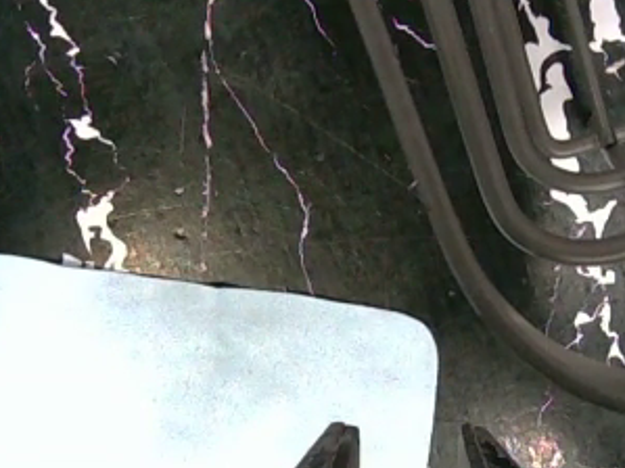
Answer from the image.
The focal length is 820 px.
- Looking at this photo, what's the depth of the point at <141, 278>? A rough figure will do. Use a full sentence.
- The range from the camera to the point at <141, 278> is 8 inches.
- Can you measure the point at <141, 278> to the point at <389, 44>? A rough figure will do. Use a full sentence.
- The distance separating the point at <141, 278> and the point at <389, 44> is roughly 3 inches.
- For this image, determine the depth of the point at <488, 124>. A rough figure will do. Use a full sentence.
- Along the camera's viewing axis, the point at <488, 124> is 7 inches out.
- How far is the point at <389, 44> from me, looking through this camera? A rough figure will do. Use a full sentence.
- Looking through the camera, the point at <389, 44> is about 7 inches away.
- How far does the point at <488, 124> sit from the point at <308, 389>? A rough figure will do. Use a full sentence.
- Between the point at <308, 389> and the point at <488, 124>, the distance is 3 inches.
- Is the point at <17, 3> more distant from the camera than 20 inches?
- No
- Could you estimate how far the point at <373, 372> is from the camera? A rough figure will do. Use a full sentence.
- From the viewpoint of this photo, the point at <373, 372> is 8 inches away.
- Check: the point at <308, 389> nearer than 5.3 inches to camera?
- No
